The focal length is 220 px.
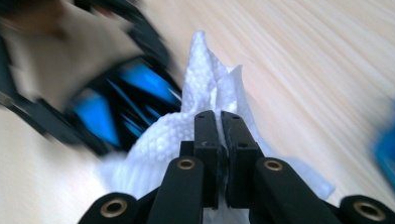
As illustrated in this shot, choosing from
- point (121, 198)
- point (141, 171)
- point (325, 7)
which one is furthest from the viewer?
point (325, 7)

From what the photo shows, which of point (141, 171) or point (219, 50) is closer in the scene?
point (141, 171)

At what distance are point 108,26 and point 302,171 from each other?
0.198 metres

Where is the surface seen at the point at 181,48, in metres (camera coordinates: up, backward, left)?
(0.055, -0.190, 0.014)

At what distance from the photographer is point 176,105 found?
0.135 metres

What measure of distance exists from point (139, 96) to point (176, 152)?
0.179 ft

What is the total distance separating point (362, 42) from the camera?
19.3cm

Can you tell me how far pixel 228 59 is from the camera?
0.603 ft

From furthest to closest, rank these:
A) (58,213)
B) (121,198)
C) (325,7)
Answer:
(325,7), (58,213), (121,198)

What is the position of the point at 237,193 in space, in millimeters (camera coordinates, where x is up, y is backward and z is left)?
(-28, -74, -13)

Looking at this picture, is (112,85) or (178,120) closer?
(178,120)

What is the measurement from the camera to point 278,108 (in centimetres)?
16.1

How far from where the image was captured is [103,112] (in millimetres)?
128

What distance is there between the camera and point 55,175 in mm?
137

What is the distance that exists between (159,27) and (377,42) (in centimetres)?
19.4

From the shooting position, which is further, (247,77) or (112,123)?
(247,77)

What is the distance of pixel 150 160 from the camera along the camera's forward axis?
0.314 ft

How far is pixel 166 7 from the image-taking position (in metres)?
0.216

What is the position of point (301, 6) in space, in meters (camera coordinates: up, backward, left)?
(0.104, -0.217, -0.103)

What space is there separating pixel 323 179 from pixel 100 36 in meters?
0.206

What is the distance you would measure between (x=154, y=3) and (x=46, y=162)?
17.2cm

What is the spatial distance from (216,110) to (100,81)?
77mm

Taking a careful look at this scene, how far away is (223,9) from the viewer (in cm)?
21.5
